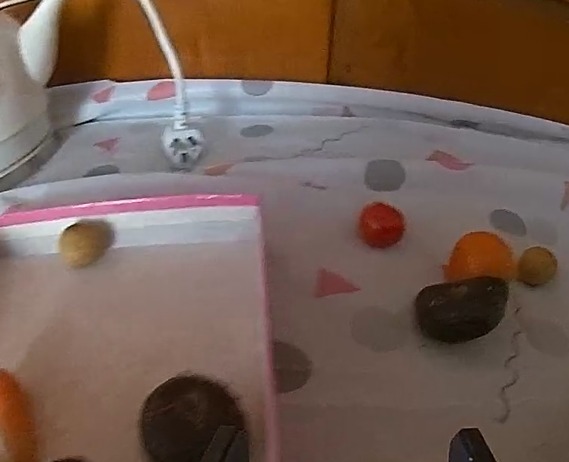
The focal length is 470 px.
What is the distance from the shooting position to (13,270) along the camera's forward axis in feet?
0.854

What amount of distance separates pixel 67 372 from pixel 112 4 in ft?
1.251

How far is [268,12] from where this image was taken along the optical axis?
0.430m

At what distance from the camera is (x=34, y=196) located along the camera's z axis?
0.315m

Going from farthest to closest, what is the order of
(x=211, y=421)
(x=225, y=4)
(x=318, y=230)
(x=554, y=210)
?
(x=225, y=4)
(x=554, y=210)
(x=318, y=230)
(x=211, y=421)

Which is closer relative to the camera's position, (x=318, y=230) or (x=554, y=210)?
(x=318, y=230)

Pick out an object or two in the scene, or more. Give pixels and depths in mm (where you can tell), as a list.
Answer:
- dark round fruit [188, 422]: 155 mm
- tan fruit [85, 244]: 258 mm
- pink-rimmed box [259, 316]
- carrot [9, 411]: 164 mm

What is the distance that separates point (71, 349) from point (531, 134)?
18.53 inches

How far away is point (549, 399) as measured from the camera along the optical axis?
194 mm

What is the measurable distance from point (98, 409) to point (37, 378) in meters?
0.041

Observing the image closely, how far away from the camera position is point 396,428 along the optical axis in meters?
0.181

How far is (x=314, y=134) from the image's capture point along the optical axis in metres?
0.410

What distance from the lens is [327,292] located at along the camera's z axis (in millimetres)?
249

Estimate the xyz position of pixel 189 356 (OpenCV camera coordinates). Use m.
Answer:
(-0.045, 0.057, 0.209)

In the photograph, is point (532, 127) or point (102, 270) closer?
point (102, 270)

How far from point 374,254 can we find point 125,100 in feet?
0.991

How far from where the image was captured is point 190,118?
1.447 feet

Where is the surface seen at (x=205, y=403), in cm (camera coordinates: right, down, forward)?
(-3.0, 6.2, 16.2)
